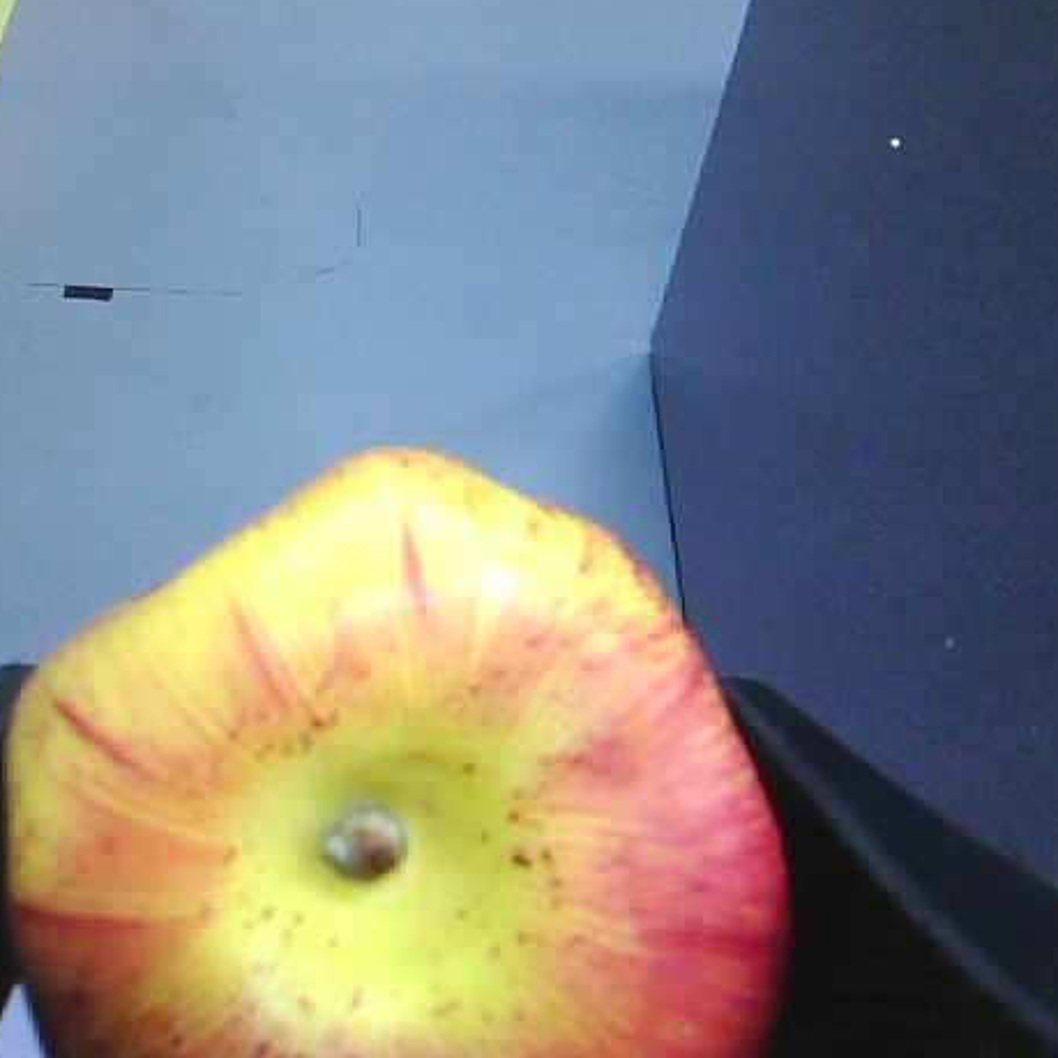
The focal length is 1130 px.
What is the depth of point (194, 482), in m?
1.320
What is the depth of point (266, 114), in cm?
168.5
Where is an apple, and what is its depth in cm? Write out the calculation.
Pixel: (397, 782)
Edges: (8, 753), (745, 753)
Size in pixels = 745 - 8 = 737 px
True size ~ 6.8 cm
Distance = focal length * true size / size in pixels = 1130 * 6.8 / 737 = 10.4 cm
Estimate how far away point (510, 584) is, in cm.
10.2
